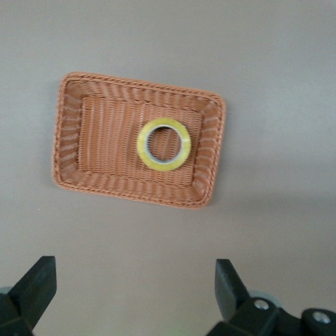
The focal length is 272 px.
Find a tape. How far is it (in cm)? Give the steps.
Position in the image: (165, 164)
Edge pixels: (136, 144), (191, 144)
Size in the image = 191 − 136 = 55 px
Physical size ≈ 11.5 cm
Distance from the camera = focal length × physical size / size in the image = 272 × 11.5 / 55 = 56.9 cm
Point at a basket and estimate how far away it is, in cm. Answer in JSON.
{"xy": [67, 141], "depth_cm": 59.1}
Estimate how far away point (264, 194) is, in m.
0.633
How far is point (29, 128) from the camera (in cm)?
62.2
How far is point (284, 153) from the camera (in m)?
0.619
